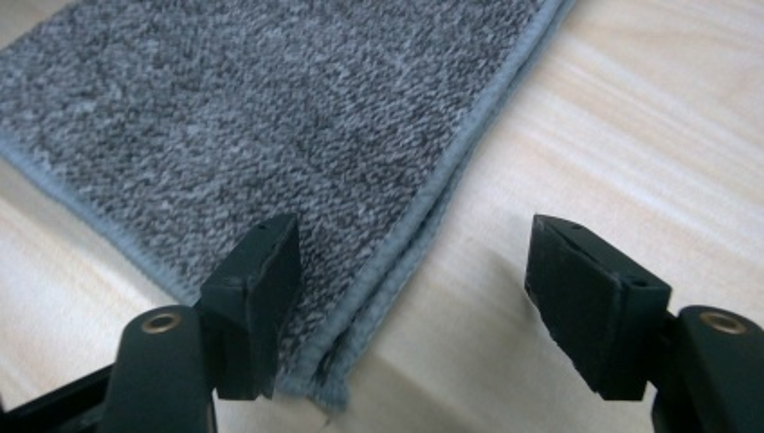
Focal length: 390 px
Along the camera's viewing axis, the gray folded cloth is 4.9 inches out.
